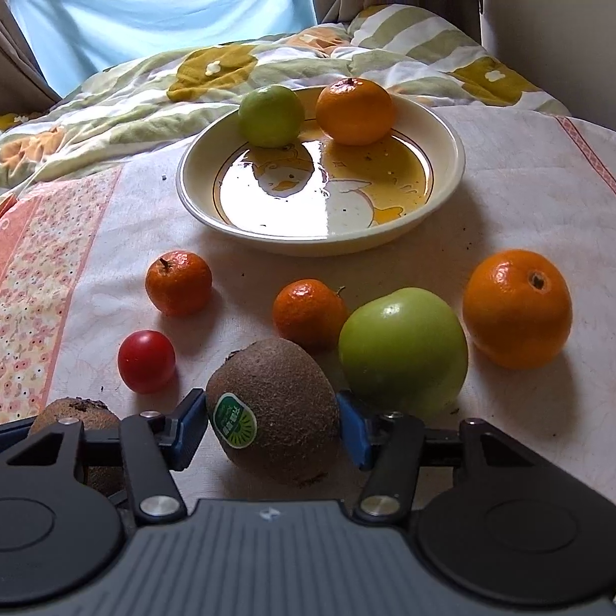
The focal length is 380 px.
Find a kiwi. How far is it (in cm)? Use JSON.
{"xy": [272, 406], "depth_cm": 11.8}
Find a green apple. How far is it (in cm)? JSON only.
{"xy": [403, 356], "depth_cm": 13.4}
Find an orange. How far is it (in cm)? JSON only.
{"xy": [518, 306], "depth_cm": 13.6}
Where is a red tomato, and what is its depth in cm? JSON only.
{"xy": [147, 361], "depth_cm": 18.3}
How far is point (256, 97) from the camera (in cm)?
26.4
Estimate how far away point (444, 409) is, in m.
0.159
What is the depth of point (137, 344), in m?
0.186
